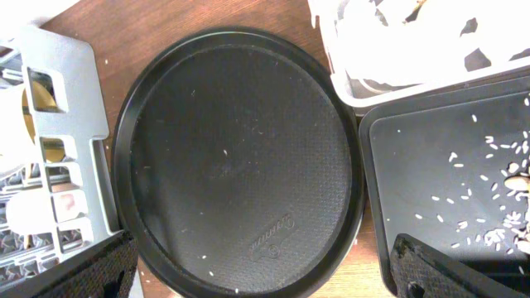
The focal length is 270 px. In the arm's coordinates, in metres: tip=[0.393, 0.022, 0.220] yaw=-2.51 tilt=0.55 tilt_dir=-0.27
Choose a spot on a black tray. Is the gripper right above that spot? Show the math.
Black tray: pixel (418, 128)
Spot straight below the gripper: (334, 179)
Error right in the picture ≈ 0.082 m
Error up in the picture ≈ 0.055 m
Picture right, in the arm's axes = (cos(yaw), sin(yaw)) = (cos(-2.51), sin(-2.51)) = (-0.807, -0.590)
Picture up, in the arm's axes = (-sin(yaw), cos(yaw)) = (0.590, -0.807)
Move = error right * picture right + error up * picture up = 0.082 * (-0.807, -0.590) + 0.055 * (0.590, -0.807) = (-0.034, -0.093) m
Goal = tip + move = (0.393, 0.022) + (-0.034, -0.093) = (0.359, -0.071) m
Length of the move = sqrt((-0.034)^2 + (-0.093)^2) = 0.099 m
Lined up (within 0.02 m)? 0.099 >= 0.02, so no
